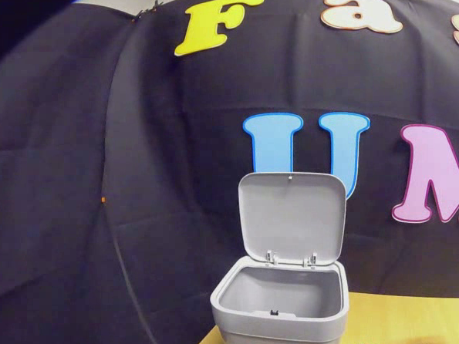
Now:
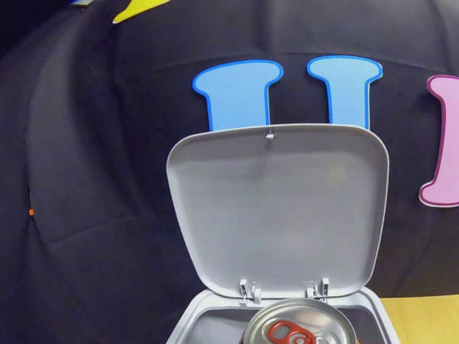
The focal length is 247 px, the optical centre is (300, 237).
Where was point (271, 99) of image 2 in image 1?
[294, 142]
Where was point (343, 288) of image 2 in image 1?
[325, 260]
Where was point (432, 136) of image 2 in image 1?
[403, 170]
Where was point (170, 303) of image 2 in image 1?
[201, 284]
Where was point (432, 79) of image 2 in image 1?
[405, 128]
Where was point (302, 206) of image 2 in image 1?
[303, 212]
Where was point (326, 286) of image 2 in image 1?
[315, 258]
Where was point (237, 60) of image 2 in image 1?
[273, 111]
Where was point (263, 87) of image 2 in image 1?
[289, 134]
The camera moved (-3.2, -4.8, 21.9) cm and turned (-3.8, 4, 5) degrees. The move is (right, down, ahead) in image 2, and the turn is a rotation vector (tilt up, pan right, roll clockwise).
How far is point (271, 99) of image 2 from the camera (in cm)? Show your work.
In image 1: (294, 142)
Lens distortion: too large to triangulate
Depth: about 35.3 cm
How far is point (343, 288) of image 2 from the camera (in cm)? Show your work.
In image 1: (325, 260)
Lens distortion: too large to triangulate
Depth: about 26.4 cm
